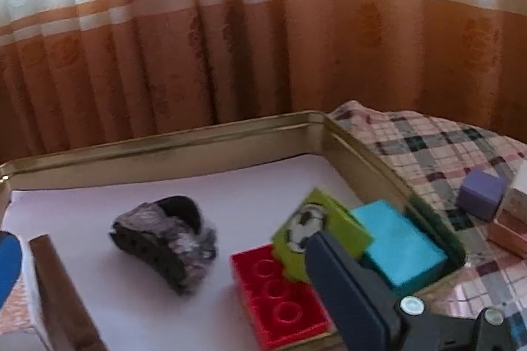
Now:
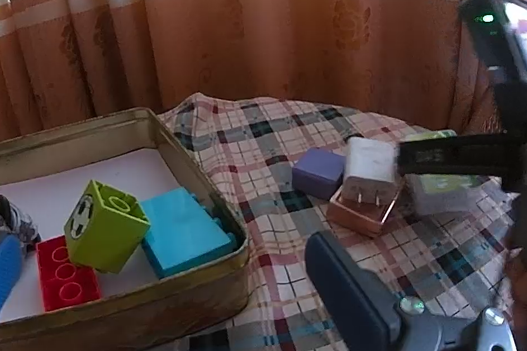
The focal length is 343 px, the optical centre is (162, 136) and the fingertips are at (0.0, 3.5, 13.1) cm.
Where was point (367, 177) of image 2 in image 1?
out of view
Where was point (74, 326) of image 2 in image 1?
out of view
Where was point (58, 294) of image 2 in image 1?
[272, 315]
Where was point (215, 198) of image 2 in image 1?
[425, 212]
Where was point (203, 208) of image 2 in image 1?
[412, 222]
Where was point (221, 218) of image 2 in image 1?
[431, 234]
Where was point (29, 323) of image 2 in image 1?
out of view
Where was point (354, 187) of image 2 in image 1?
[516, 208]
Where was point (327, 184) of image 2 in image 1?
[489, 204]
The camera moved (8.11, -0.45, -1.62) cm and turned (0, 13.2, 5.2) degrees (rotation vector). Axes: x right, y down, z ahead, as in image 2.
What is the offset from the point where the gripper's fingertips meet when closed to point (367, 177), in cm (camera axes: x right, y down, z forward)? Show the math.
Same point in image 1: out of view, so can't triangulate
Estimated depth ≈ 19.4 cm
Right of the camera ≈ 13.4 cm
Down from the camera ≈ 2.7 cm
From the fingertips = (right, down, depth) - fingertips = (13.4, 2.7, 19.4) - (0.0, 3.5, 13.1) = (13.4, -0.8, 6.3) cm
Is that point where the fingertips would close? no
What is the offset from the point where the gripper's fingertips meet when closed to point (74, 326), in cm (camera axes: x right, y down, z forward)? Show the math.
Same point in image 1: out of view, so can't triangulate
Estimated depth ≈ 13.3 cm
Right of the camera ≈ -3.9 cm
Down from the camera ≈ 8.5 cm
From the fingertips = (right, down, depth) - fingertips = (-3.9, 8.5, 13.3) - (0.0, 3.5, 13.1) = (-3.9, 5.0, 0.2) cm
Is that point where the fingertips would close? no
